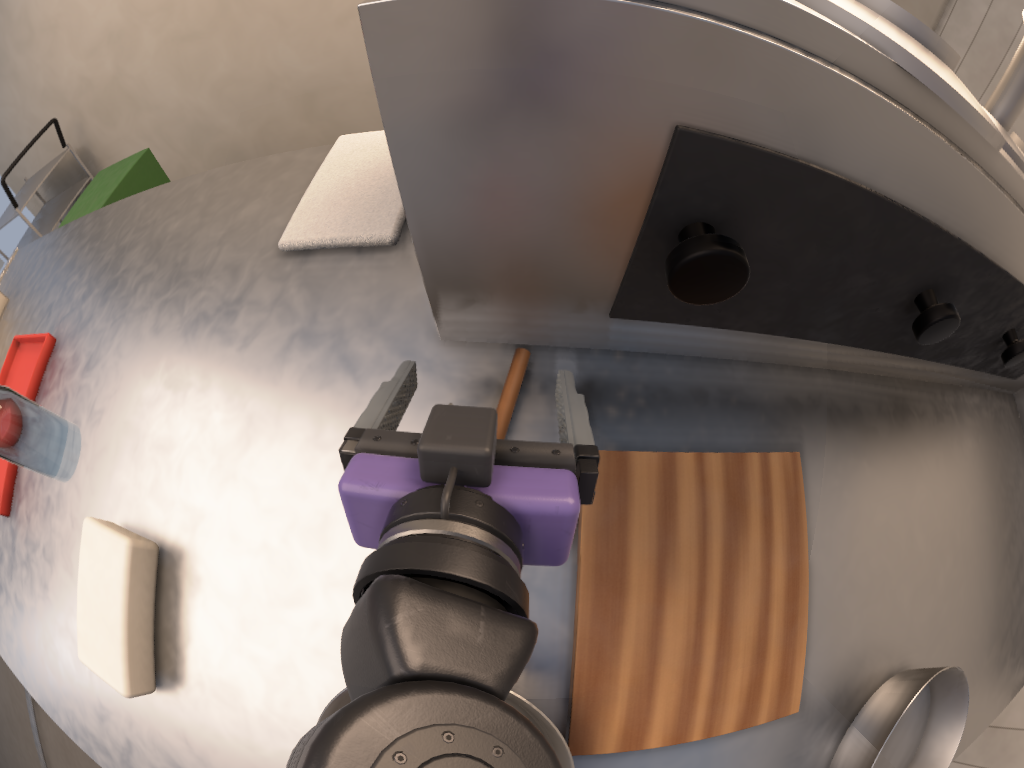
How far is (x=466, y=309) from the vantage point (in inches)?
17.37

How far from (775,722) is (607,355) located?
0.551 m

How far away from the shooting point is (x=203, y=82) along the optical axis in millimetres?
1229

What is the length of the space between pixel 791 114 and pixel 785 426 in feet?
1.365

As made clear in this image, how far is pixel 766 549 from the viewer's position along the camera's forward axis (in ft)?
1.244

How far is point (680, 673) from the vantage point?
32.7 cm

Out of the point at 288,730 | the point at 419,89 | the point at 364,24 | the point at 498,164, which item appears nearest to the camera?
the point at 364,24

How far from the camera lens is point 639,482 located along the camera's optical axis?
0.416m

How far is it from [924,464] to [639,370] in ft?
1.944

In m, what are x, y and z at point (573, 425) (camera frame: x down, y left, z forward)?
(0.025, -0.037, 0.238)

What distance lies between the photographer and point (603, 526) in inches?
15.63

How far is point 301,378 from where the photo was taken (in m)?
0.487

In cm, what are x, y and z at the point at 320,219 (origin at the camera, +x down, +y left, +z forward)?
(-27.3, 31.7, 57.6)

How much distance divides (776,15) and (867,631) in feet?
2.324

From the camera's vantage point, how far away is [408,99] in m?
0.211

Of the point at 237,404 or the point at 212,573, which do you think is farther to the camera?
the point at 237,404

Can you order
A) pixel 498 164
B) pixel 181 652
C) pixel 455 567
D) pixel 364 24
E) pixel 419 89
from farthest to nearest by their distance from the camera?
1. pixel 181 652
2. pixel 498 164
3. pixel 419 89
4. pixel 364 24
5. pixel 455 567

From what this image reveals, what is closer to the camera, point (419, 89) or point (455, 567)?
point (455, 567)

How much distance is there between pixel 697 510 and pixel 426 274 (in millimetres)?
386

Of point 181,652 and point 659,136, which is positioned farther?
point 181,652

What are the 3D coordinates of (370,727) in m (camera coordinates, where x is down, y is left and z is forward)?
(0.080, 0.033, 0.065)

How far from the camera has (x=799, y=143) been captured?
0.201 meters

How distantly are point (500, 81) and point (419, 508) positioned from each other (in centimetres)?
24.3
